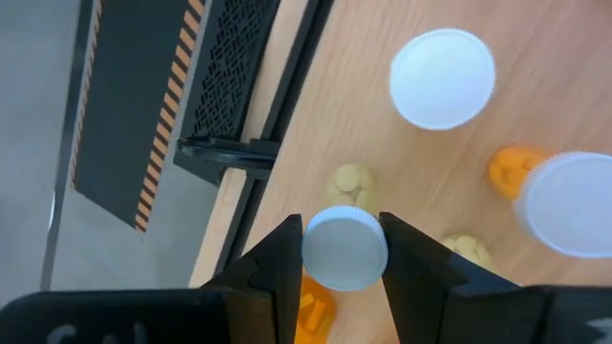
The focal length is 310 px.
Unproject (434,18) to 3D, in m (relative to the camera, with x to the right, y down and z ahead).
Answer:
(0.055, -0.068, 0.134)

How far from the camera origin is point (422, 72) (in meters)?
0.08

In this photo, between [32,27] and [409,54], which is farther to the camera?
[32,27]

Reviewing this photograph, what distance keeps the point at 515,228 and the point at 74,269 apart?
2195 mm

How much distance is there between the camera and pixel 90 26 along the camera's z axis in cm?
138.0

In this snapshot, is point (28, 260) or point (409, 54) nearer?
point (409, 54)

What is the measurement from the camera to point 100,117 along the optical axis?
56.50 inches

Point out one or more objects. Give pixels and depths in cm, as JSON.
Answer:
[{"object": "small orange bottle", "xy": [345, 250], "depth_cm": 9.1}]

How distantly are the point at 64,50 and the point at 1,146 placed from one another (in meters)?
0.79

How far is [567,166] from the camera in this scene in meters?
0.07

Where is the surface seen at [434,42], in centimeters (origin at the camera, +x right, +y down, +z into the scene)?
(3.3, -3.5, 8.1)

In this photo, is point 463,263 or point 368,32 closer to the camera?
point 463,263

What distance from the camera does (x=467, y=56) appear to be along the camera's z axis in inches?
3.13

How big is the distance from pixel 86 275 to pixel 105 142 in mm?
805

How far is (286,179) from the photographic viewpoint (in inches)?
6.72

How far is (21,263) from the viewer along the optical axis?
6.194 ft

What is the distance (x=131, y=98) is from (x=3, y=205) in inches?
50.21

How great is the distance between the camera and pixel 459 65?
0.08 metres
